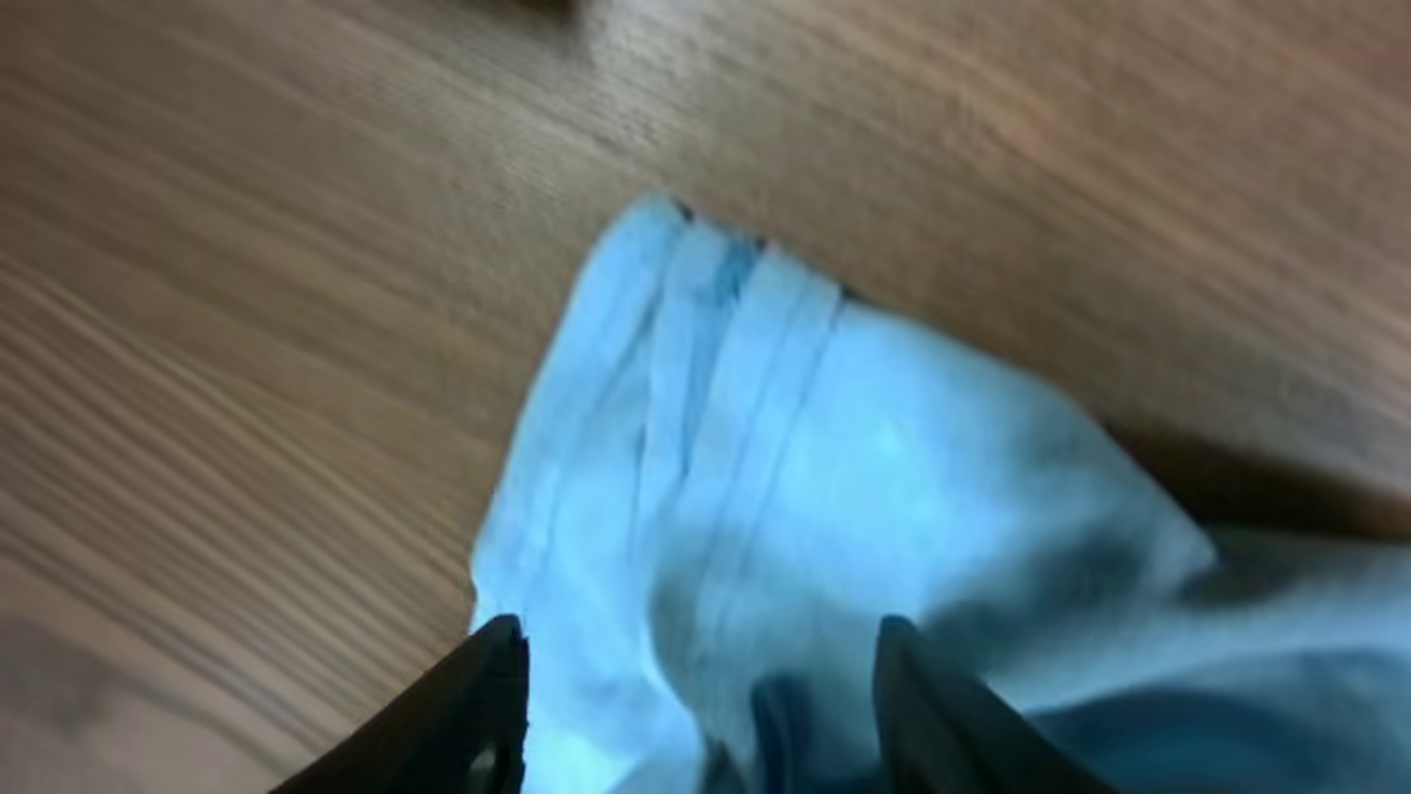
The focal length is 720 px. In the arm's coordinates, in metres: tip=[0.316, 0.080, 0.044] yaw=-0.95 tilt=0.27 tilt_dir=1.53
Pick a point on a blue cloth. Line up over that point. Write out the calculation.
Blue cloth: pixel (790, 473)
Where the gripper would land: (749, 517)
Error right in the picture ≈ 0.007 m
Error up in the picture ≈ 0.010 m
Picture right, in the arm's axes = (cos(yaw), sin(yaw)) = (cos(-0.95), sin(-0.95)) = (0.582, -0.813)
Picture up, in the arm's axes = (-sin(yaw), cos(yaw)) = (0.813, 0.582)
Move = error right × picture right + error up × picture up = 0.007 × (0.582, -0.813) + 0.010 × (0.813, 0.582) = (0.012, 0.000) m
Goal = tip + move = (0.316, 0.080) + (0.012, 0.000) = (0.328, 0.080) m
Distance to move = √(0.012² + 0.000²) = 0.012 m
Already lined up (within 0.02 m)? 0.012 < 0.02, so yes
